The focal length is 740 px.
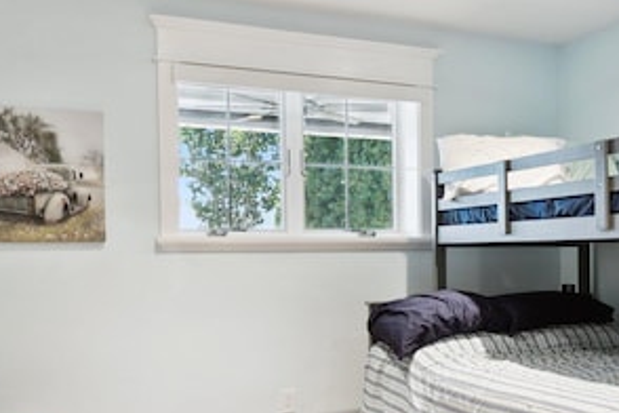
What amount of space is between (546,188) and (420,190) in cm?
116

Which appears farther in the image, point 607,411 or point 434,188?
point 434,188

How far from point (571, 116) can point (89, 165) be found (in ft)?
8.89

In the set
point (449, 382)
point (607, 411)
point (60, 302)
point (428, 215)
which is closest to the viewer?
point (607, 411)

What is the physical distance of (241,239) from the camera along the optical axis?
12.2 ft

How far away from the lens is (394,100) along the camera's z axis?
13.4 ft

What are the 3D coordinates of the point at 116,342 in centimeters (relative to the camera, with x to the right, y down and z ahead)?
(-87, 63, 353)

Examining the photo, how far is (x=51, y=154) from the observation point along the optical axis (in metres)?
3.47

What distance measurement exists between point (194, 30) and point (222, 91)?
32cm

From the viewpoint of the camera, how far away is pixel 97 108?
3.57 metres

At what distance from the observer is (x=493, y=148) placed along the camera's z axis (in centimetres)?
391

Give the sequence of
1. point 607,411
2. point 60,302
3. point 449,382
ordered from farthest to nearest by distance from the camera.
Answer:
point 60,302
point 449,382
point 607,411

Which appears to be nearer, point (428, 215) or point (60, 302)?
point (60, 302)

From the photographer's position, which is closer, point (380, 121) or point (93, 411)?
point (93, 411)

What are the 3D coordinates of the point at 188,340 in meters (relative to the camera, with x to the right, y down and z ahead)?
(-0.57, 0.64, 3.64)

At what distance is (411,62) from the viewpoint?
4.09m

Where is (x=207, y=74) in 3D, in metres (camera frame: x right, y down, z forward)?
(-0.48, -0.63, 3.73)

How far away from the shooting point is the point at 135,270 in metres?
3.58

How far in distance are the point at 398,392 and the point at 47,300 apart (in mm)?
1610

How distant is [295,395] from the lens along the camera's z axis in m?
3.77

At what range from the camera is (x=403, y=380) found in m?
3.26

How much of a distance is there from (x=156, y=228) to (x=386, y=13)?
1614mm

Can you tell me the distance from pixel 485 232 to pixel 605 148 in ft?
2.95
